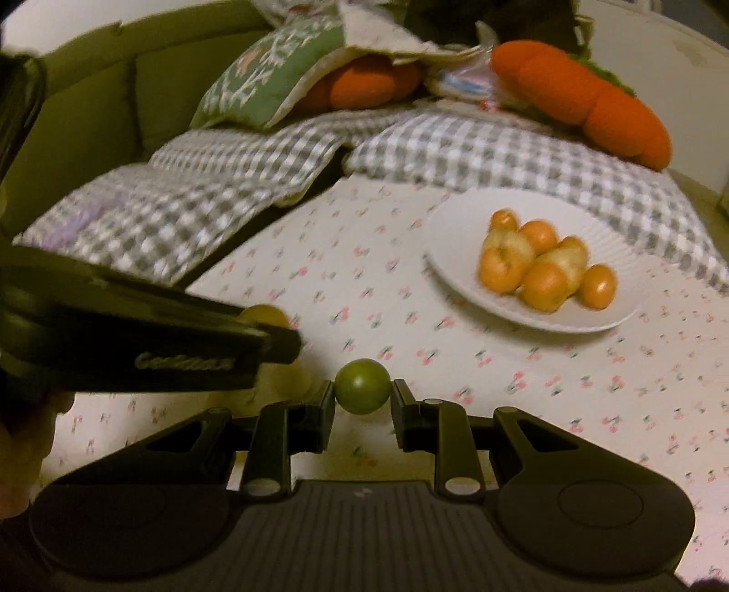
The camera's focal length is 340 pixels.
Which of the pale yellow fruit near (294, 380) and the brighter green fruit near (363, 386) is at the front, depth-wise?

Should be the brighter green fruit.

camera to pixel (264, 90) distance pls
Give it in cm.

Approximately 44.8 centimeters.

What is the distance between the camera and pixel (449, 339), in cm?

It's about 25.7 centimeters away.

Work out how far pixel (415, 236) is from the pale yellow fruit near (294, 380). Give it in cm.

It comes to 20.6 centimeters.

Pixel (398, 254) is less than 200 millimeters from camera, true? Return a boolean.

False

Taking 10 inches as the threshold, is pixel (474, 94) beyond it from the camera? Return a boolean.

True

